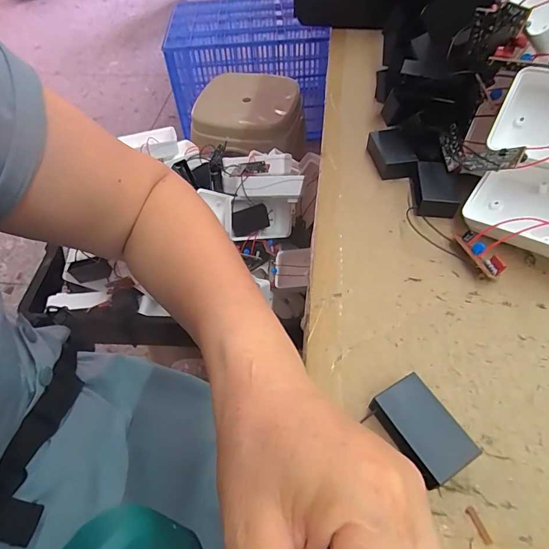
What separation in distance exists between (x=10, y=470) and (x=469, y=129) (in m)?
0.415

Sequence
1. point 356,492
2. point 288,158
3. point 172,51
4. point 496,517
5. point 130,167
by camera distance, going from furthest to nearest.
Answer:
point 172,51, point 288,158, point 130,167, point 496,517, point 356,492

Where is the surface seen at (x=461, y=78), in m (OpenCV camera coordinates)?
(0.145, -0.152, 0.291)

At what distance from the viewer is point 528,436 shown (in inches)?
7.93

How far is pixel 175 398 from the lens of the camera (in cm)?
39.9

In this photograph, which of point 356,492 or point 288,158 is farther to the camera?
point 288,158

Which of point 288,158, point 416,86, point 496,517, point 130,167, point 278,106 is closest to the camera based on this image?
point 496,517

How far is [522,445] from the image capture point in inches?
7.84

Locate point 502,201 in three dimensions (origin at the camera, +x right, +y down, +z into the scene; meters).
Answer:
(0.173, -0.055, 0.286)

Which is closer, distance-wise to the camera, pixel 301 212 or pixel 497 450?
pixel 497 450

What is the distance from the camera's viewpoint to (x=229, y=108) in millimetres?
1050

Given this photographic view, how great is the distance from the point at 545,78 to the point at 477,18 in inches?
2.65

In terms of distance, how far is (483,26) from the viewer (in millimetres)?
277

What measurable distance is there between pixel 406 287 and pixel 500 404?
0.288 feet

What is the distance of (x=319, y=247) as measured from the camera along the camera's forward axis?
0.943ft

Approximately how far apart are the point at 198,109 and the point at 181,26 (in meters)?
0.878

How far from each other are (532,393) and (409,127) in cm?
22.6

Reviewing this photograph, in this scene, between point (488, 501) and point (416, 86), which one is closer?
point (488, 501)

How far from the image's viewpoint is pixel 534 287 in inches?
10.14

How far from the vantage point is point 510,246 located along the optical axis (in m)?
0.272

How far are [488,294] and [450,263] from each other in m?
0.032

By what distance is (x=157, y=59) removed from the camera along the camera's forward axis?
2.263m

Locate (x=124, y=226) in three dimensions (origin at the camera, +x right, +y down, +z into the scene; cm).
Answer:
(-9.9, -3.2, 24.9)
